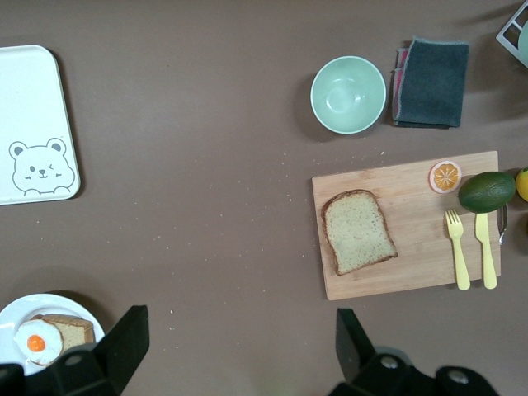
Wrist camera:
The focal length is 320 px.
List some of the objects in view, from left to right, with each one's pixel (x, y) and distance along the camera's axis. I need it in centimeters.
1. white bear tray: [38, 162]; 58.0 cm
2. fried egg: [40, 341]; 60.1 cm
3. bread slice: [75, 331]; 59.4 cm
4. mint green bowl: [347, 95]; 54.2 cm
5. bread slice: [355, 227]; 58.2 cm
6. wooden cutting board: [414, 213]; 57.6 cm
7. dark folded cloth: [428, 89]; 53.8 cm
8. orange slice: [445, 176]; 56.0 cm
9. yellow fork: [455, 228]; 56.9 cm
10. green avocado: [487, 191]; 50.9 cm
11. yellow knife: [490, 281]; 59.0 cm

